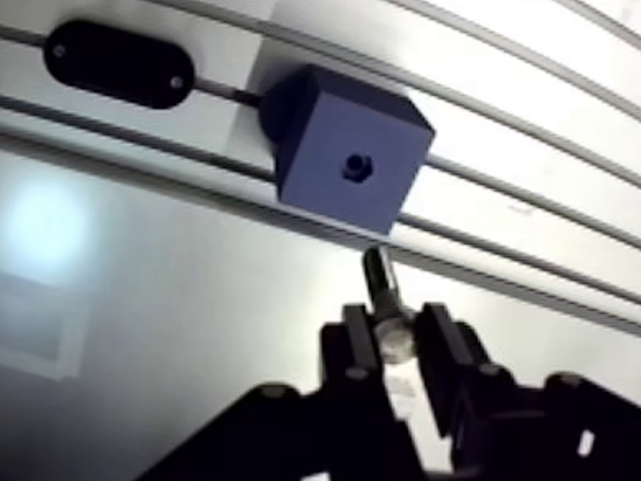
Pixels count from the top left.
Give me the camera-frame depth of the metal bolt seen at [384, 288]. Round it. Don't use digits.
nineteen centimetres

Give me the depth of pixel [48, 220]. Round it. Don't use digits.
forty-three centimetres

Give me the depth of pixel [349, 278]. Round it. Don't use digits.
forty-nine centimetres

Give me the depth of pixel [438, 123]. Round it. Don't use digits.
forty-four centimetres

